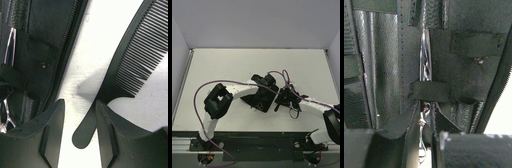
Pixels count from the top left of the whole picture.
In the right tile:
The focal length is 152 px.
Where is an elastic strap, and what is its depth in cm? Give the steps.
Position in the image: (430, 91)
Endpoints: (411, 89), (450, 93)
Span in pixels = √((450 − 411)² + (93 − 89)²) = 39 px
Physical span ≈ 3.6 cm
Distance from the camera = focal length × physical span ÷ span in pixels = 152 × 3.6 ÷ 39 = 14.0 cm
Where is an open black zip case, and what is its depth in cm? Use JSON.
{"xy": [479, 21], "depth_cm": 11.6}
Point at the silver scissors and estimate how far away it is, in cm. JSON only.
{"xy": [425, 59], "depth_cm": 12.9}
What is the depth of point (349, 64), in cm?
11.9
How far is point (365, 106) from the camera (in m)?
0.145
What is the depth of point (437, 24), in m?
0.114
